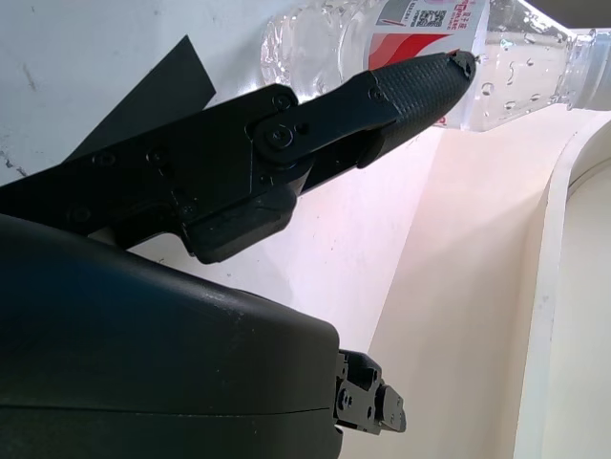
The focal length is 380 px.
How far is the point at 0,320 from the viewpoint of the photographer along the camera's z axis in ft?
0.141

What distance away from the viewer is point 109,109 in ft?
0.439

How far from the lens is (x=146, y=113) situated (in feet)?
0.479
